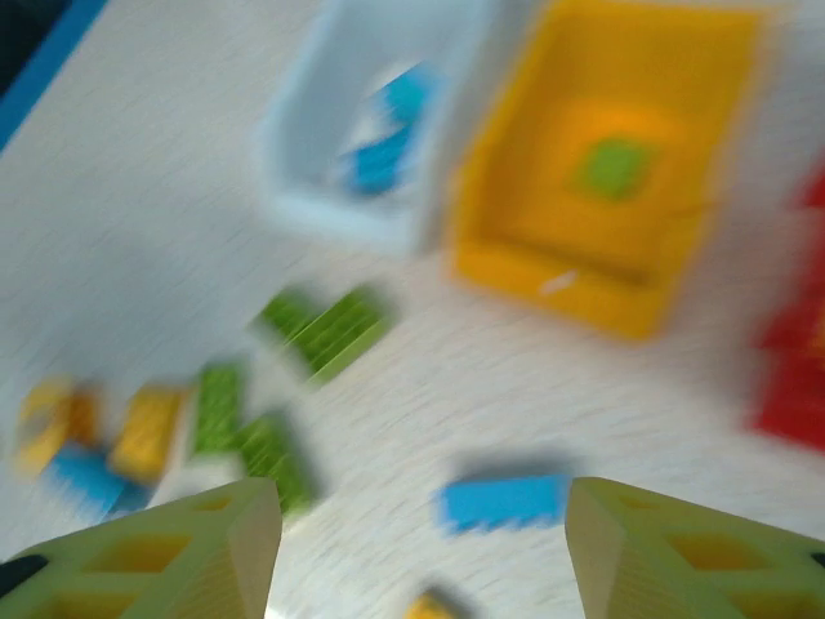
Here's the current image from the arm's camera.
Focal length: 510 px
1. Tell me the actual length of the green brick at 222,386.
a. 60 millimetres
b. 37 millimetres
a. 60 millimetres
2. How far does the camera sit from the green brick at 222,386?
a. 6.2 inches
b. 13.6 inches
b. 13.6 inches
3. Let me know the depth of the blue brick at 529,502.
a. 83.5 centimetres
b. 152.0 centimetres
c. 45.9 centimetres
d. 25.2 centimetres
d. 25.2 centimetres
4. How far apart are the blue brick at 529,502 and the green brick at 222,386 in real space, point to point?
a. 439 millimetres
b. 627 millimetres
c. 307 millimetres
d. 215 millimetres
d. 215 millimetres
